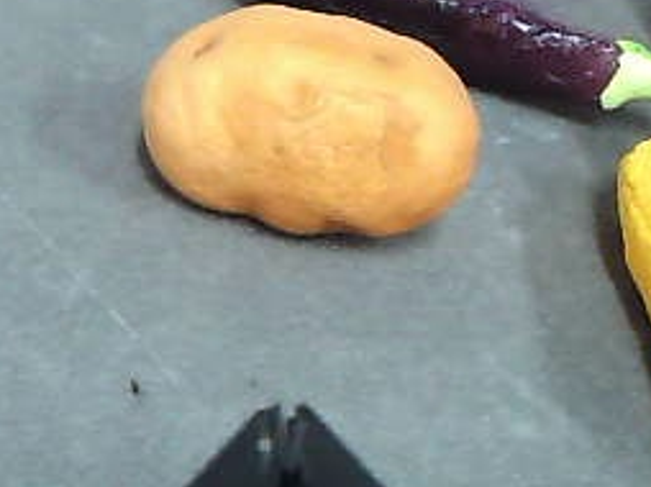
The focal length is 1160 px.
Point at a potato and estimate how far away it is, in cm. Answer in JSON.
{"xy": [296, 119], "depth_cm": 29.9}
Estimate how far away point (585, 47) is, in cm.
39.6
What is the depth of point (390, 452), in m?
0.27
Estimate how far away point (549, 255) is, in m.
0.35
